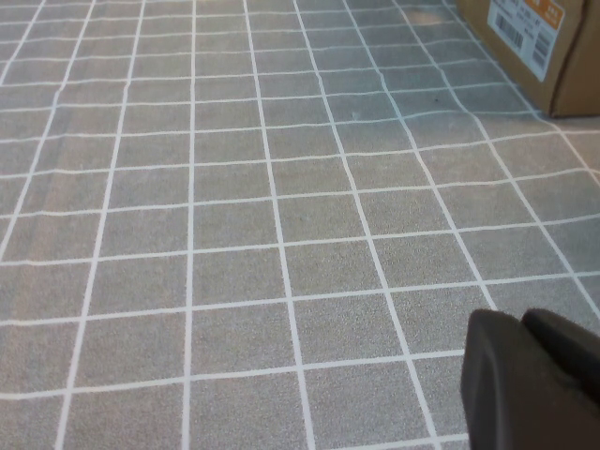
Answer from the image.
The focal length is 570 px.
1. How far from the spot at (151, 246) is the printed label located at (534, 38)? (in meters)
0.300 m.
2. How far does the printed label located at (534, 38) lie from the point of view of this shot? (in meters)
0.402 m.
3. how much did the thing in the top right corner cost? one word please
unknown
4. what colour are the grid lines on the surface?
the grid lines are white.
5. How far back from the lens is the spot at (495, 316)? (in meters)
0.107 m.
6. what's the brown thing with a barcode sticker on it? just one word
box
